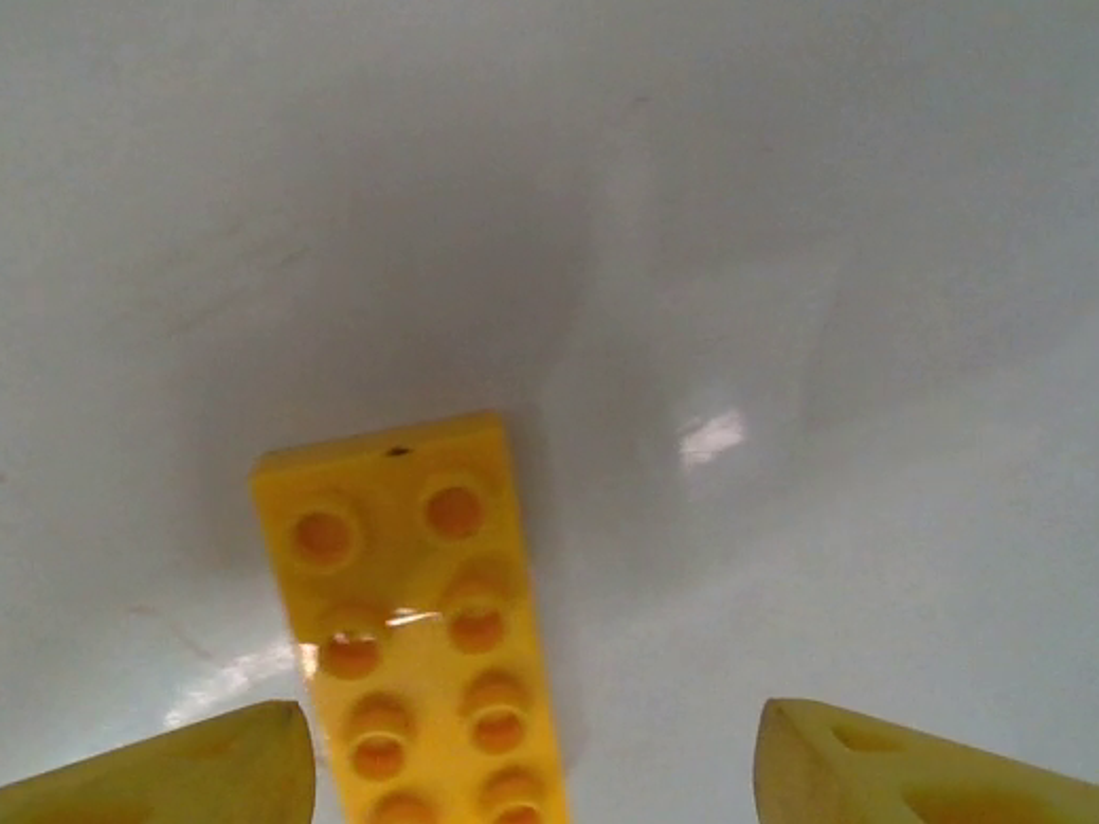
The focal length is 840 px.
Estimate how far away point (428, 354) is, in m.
0.107
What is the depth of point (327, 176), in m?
0.099
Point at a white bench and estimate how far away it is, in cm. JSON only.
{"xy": [858, 244], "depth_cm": 11.0}
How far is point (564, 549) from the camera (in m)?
0.118
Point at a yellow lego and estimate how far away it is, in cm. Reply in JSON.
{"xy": [413, 634], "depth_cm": 10.7}
